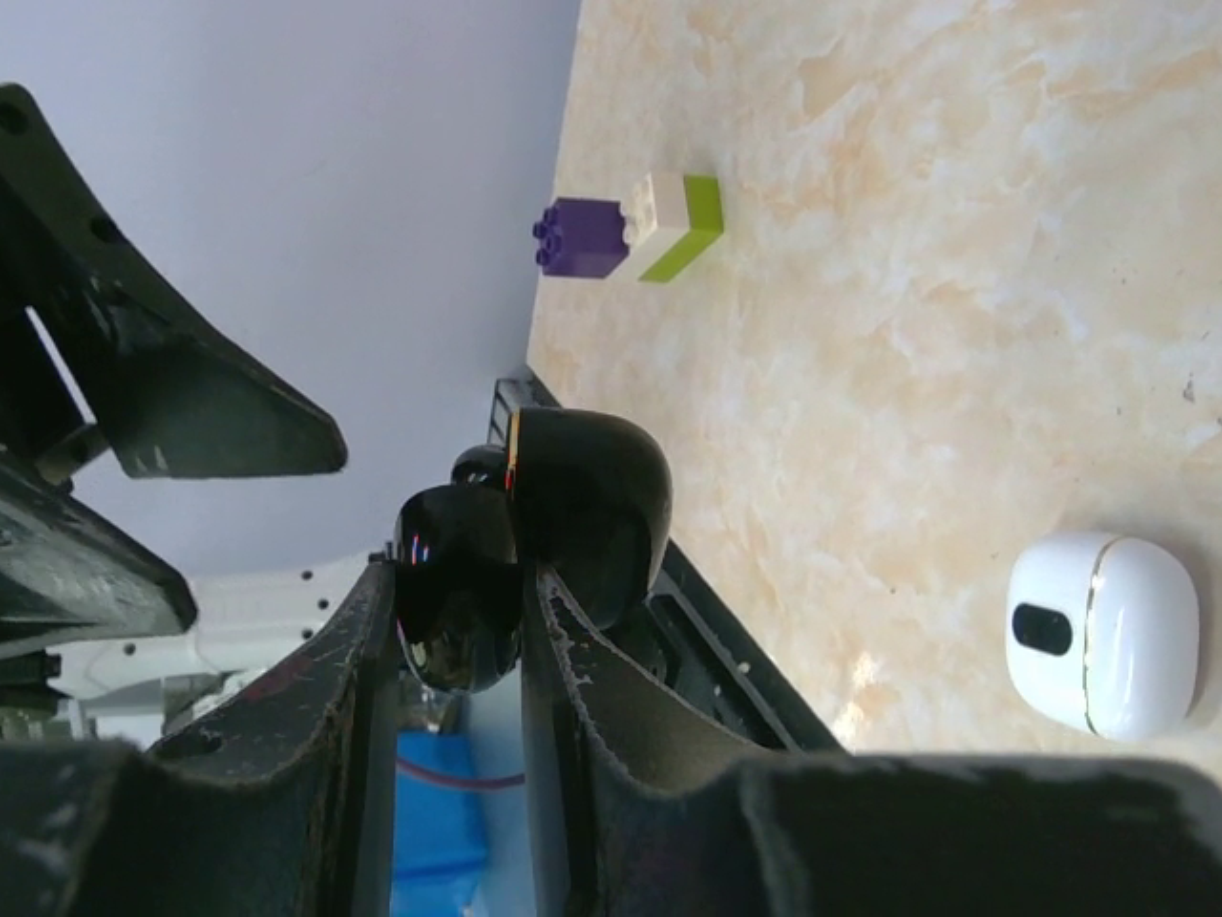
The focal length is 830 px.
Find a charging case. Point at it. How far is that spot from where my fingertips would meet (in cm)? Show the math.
Where the fingertips would meet: pixel (467, 578), depth ≈ 14.9 cm
Charging case: pixel (1098, 597), depth ≈ 21.0 cm
Ahead = object depth − fingertip depth = 21.0 − 14.9 = 6.1 cm
Right of the fingertips ≈ 16.1 cm
Down from the fingertips ≈ 1.4 cm
Distance = √(ahead² + right² + down²) = √(6.1² + 16.1² + 1.4²) = 17.3 cm
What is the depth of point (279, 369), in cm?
74.9
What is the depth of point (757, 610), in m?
0.40
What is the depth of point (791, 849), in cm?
3.3
